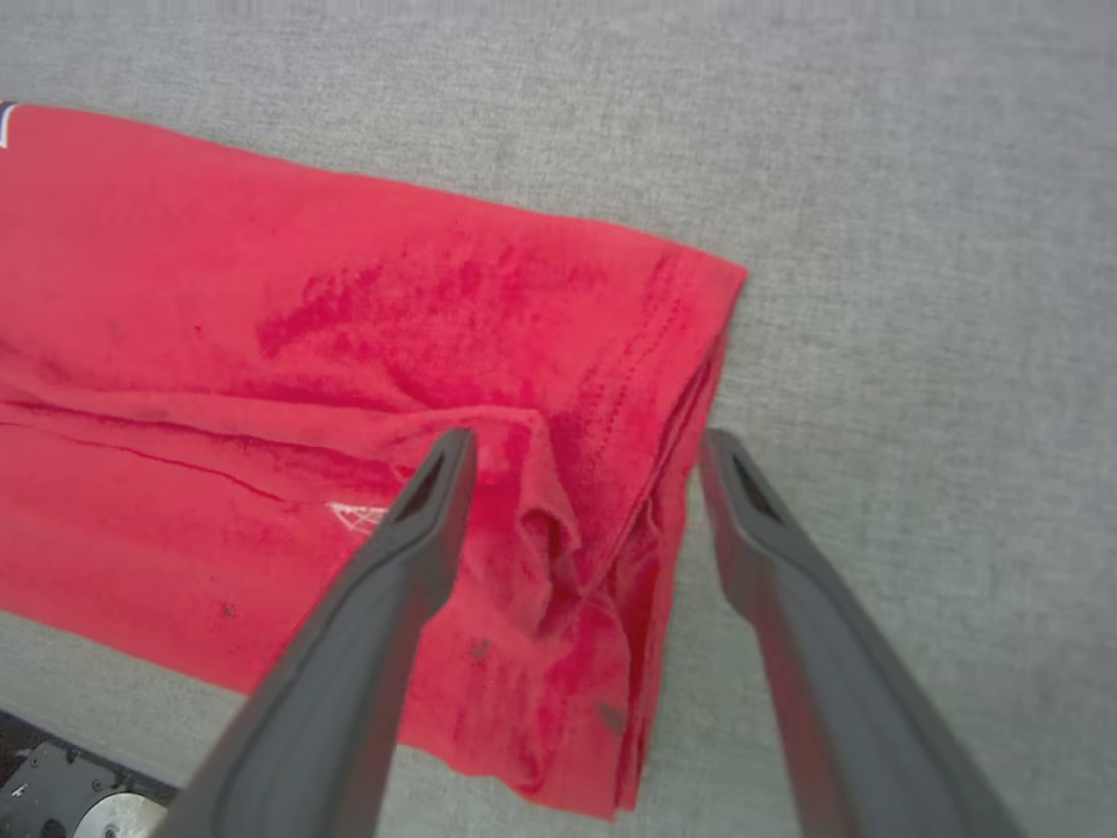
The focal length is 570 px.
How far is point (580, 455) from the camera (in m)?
0.14
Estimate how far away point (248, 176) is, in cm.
15.8
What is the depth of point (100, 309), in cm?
16.2
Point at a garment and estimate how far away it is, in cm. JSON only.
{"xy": [192, 324], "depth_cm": 15.6}
